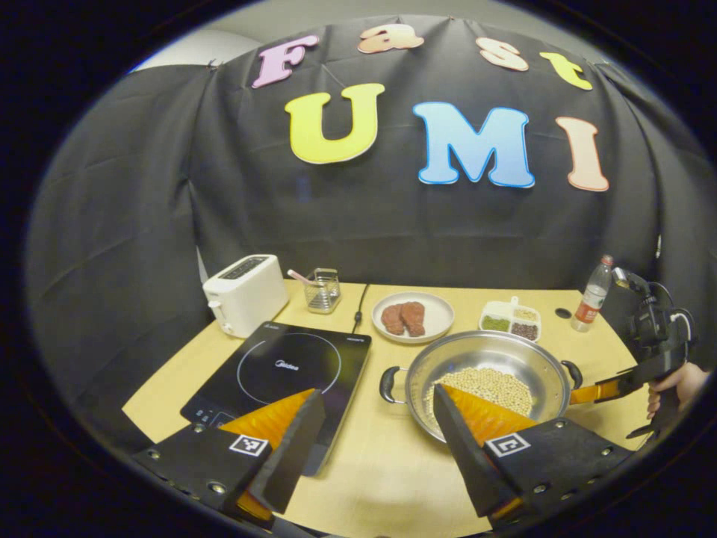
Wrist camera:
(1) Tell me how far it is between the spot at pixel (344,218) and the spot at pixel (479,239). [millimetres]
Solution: 480 mm.
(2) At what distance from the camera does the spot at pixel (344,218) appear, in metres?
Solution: 0.831 m.
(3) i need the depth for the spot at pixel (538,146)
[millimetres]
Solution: 535 mm.
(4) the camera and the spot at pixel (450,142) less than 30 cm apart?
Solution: No.
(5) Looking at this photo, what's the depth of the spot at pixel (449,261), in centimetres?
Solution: 80.3 cm.
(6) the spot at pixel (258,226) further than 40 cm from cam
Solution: Yes.
